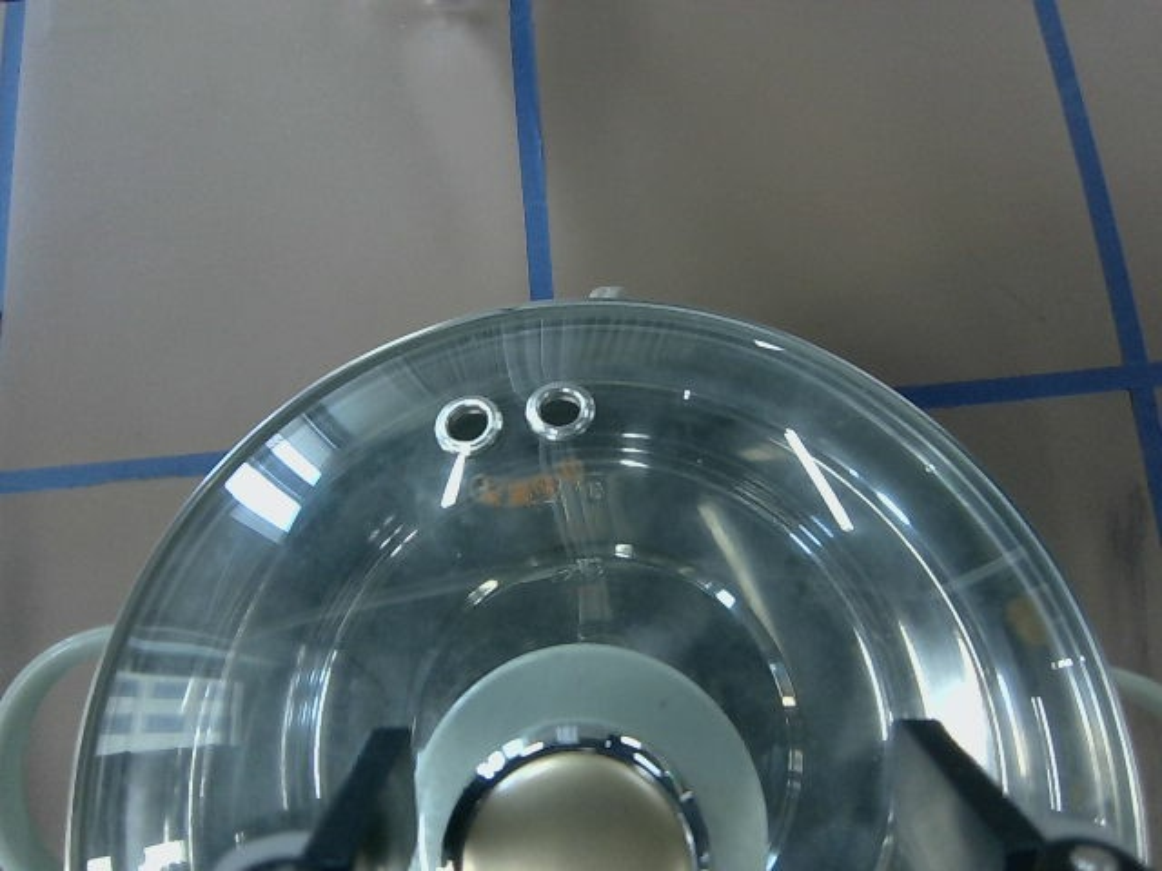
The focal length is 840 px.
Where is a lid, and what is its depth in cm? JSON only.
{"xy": [574, 543], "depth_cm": 25.7}
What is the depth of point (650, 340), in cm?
22.8
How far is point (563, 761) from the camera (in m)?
0.136
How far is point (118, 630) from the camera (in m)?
0.210
